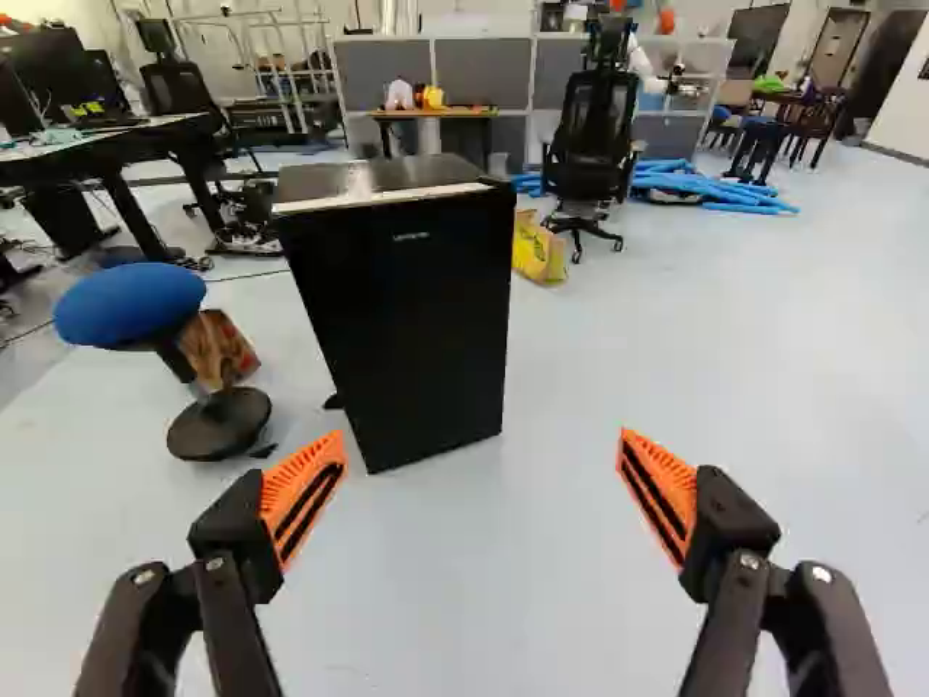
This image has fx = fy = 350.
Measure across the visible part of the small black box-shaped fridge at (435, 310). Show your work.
Physical size ≈ 43.8 cm
Opposite edges: (310, 321), (508, 305)
Apparent size = √((508 − 310)² + (321 − 305)²) = 199 px
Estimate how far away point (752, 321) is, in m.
1.680
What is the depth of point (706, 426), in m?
1.197
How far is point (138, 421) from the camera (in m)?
1.227
